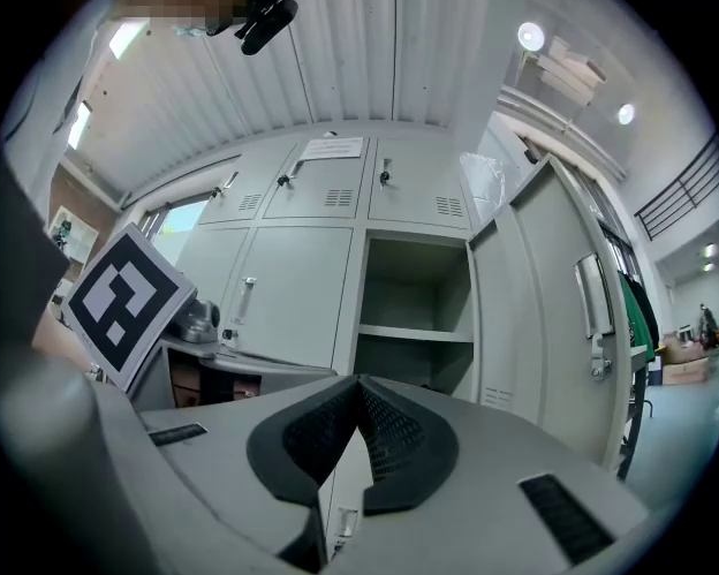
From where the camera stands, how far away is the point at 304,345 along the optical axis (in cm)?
31.1

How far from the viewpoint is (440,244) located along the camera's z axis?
0.39m

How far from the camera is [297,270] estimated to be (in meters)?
0.36

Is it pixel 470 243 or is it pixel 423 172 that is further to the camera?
pixel 423 172

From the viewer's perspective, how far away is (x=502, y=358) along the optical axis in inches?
9.13

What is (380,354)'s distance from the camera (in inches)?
26.70

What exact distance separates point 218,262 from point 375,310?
0.58m

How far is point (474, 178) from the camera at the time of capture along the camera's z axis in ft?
1.50

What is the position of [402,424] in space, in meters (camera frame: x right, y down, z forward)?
(0.019, 0.060, 0.064)

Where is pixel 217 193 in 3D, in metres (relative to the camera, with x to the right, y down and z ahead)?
(-0.507, -0.337, 0.470)

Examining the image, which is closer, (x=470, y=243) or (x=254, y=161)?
(x=470, y=243)

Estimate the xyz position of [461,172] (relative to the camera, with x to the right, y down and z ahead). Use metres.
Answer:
(0.325, -0.366, 0.447)

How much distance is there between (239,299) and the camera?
13.77 inches

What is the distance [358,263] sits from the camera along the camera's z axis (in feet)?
1.18

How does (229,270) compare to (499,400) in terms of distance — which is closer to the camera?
(499,400)

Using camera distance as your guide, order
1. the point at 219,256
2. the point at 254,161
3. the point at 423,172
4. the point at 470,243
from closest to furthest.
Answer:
the point at 470,243
the point at 219,256
the point at 423,172
the point at 254,161

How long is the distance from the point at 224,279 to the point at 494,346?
0.60 meters

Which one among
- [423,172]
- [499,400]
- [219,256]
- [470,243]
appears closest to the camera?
[499,400]

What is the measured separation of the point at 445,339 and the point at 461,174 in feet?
1.62

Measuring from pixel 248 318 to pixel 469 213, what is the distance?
588 mm

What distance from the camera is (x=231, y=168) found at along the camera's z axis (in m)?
0.56

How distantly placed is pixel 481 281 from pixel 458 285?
0.18 m

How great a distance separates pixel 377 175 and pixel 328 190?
0.15 m
